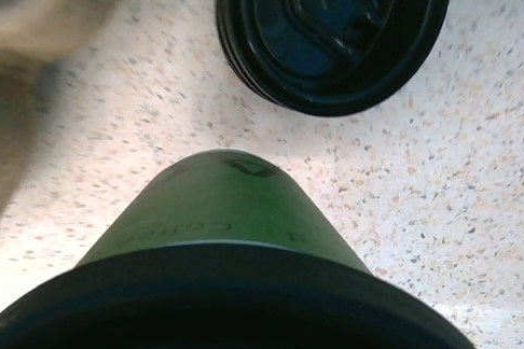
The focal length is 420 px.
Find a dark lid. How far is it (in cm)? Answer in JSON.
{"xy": [325, 44], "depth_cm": 17.8}
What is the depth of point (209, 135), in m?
0.23
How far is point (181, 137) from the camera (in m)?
0.23
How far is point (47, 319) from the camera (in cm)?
5.0
